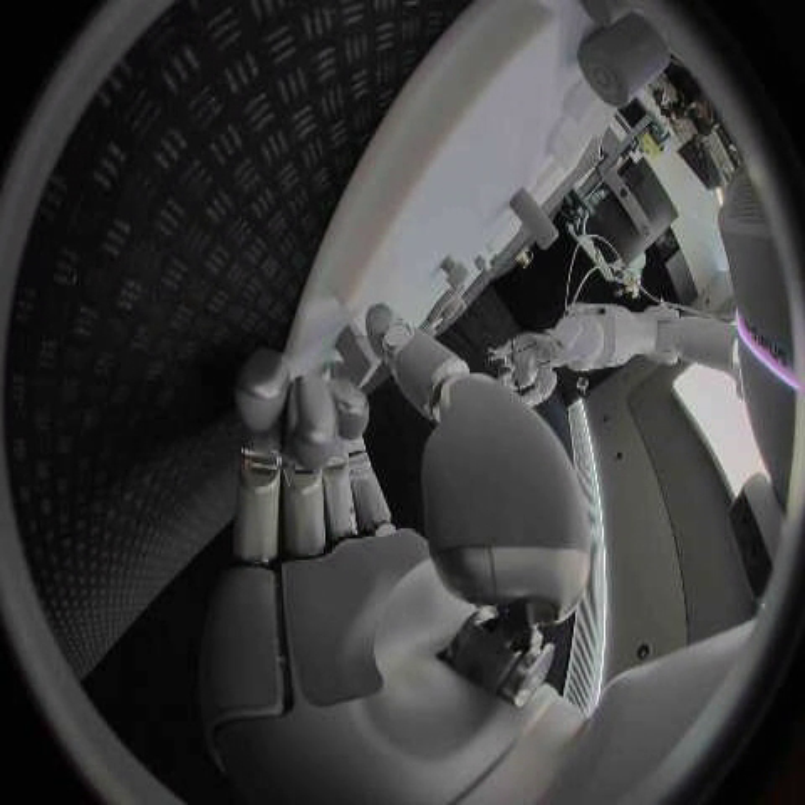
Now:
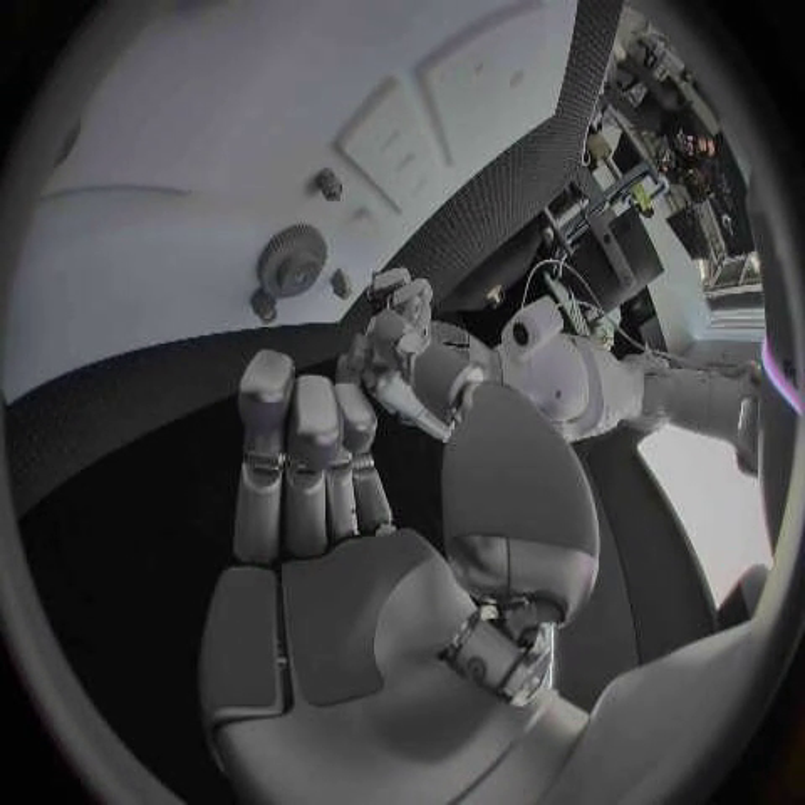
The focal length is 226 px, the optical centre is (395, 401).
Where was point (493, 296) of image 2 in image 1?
[522, 256]
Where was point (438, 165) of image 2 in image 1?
[519, 225]
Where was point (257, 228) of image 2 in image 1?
[442, 291]
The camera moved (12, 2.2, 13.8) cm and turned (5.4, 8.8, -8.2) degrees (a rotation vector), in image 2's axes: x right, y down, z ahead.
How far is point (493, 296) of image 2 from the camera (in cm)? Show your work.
In image 1: (522, 256)
Lens distortion: too large to triangulate
Depth ≈ 155.9 cm
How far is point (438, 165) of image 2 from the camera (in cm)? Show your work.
In image 1: (519, 225)
Lens distortion: too large to triangulate
Depth ≈ 16.2 cm
